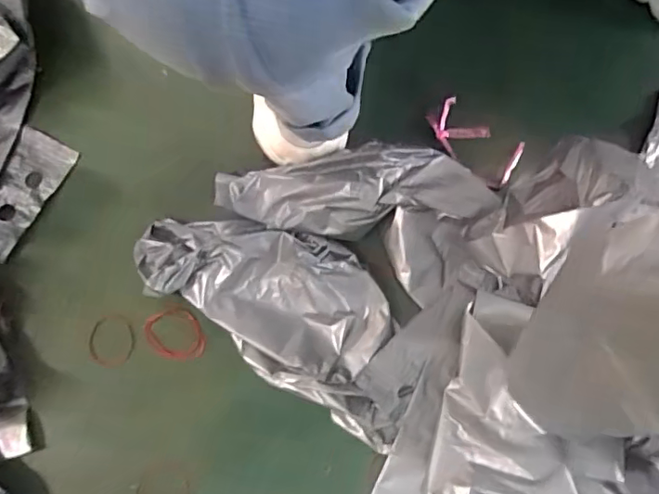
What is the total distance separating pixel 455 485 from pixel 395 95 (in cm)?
42.7

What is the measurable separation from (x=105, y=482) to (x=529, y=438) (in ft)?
1.32

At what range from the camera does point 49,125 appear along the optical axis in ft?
2.17

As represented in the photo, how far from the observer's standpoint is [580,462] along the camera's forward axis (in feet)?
1.52

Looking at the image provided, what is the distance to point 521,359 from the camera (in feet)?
1.49

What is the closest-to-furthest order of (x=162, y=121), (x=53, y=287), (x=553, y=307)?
(x=553, y=307)
(x=53, y=287)
(x=162, y=121)

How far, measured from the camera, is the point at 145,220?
25.55 inches

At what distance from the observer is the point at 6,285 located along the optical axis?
60.3cm

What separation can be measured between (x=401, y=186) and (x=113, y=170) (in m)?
0.33

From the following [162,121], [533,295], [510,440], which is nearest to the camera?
[510,440]

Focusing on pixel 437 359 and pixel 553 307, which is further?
pixel 437 359

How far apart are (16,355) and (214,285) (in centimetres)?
20.9

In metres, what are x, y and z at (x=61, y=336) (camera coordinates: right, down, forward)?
(-0.271, 0.094, 0.585)

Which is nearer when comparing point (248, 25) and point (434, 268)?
point (248, 25)

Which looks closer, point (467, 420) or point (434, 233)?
point (467, 420)

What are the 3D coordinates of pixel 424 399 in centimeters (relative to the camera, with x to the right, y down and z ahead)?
(9.4, 15.1, 52.6)

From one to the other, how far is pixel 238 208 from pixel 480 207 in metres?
0.24

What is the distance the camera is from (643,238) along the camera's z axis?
318mm

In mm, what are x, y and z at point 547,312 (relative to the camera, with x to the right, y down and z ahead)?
(164, 50, 402)

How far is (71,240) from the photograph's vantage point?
0.62 meters

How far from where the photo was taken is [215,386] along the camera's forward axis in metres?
0.57

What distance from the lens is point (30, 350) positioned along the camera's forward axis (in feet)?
1.90

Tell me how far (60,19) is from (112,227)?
0.25m
